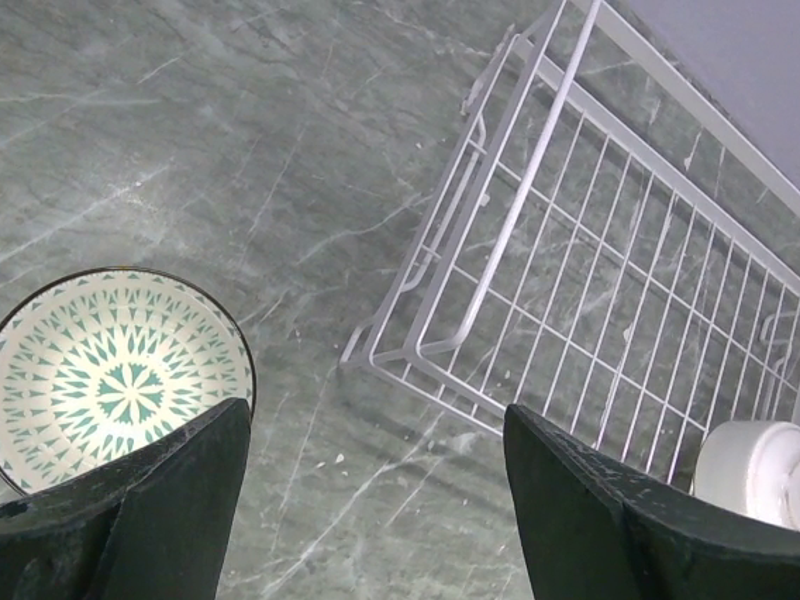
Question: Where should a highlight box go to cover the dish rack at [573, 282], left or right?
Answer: right

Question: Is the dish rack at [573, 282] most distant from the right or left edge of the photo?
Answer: left

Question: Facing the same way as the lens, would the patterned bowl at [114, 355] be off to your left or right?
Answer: left

